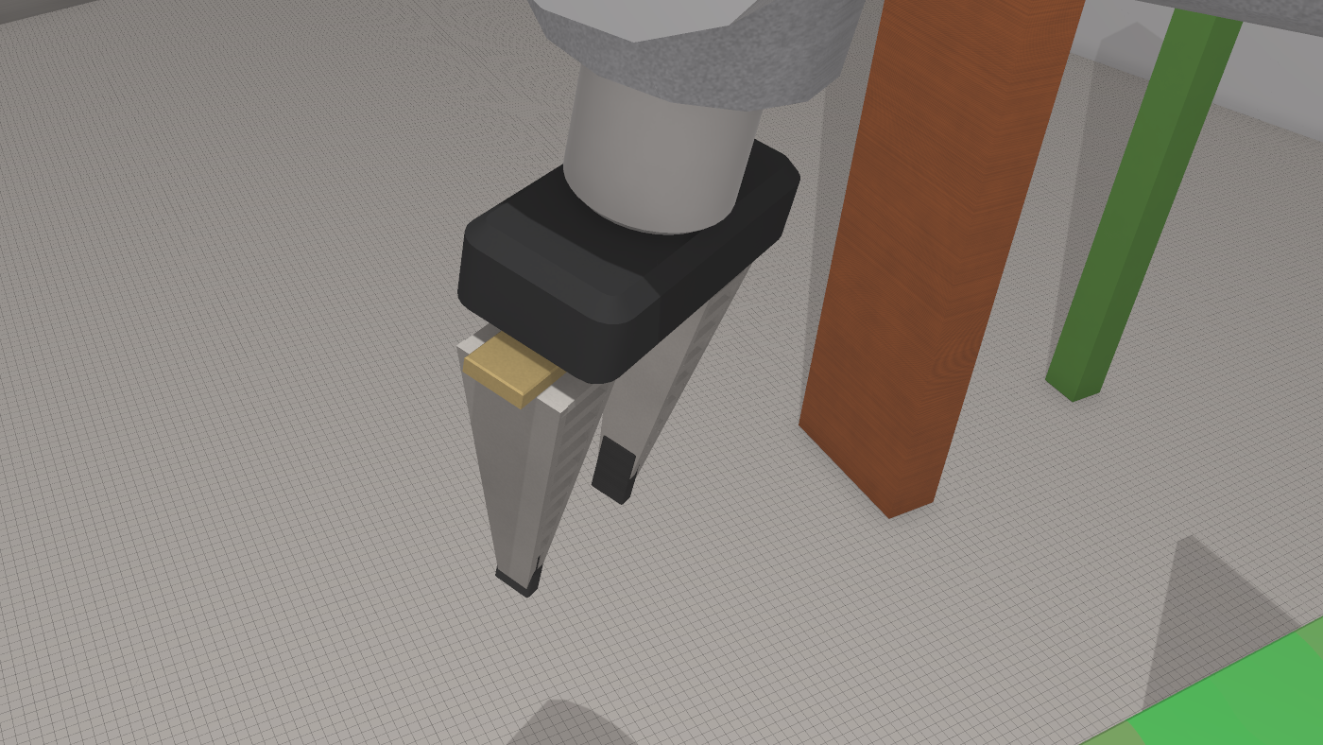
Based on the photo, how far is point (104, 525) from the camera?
184.2cm

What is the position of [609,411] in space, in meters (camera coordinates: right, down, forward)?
(-0.018, 0.014, 0.438)

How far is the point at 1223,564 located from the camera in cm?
198.4

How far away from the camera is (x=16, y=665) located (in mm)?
1634

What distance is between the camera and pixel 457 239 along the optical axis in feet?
8.345

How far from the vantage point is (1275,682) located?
0.839m

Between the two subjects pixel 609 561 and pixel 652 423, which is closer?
pixel 652 423

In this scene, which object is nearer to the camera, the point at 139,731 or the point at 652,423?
the point at 652,423

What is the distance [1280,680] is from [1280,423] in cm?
162.9

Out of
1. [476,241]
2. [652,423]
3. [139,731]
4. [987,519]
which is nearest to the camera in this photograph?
[476,241]

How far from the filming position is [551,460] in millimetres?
346

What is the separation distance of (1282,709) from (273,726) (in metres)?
1.213

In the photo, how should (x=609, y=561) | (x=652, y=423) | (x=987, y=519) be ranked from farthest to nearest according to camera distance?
(x=987, y=519), (x=609, y=561), (x=652, y=423)

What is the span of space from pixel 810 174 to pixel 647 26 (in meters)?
2.704

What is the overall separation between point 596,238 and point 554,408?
0.149 feet

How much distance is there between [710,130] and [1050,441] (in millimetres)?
2012

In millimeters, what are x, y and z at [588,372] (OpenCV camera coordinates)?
(-19, 0, 317)

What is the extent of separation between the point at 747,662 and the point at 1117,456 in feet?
2.770

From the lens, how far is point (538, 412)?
33.2 cm

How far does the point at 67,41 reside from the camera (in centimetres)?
311.0

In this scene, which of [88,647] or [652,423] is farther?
[88,647]

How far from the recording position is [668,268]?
0.321m

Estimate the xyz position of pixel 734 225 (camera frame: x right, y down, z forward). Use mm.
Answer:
(20, -41, 344)
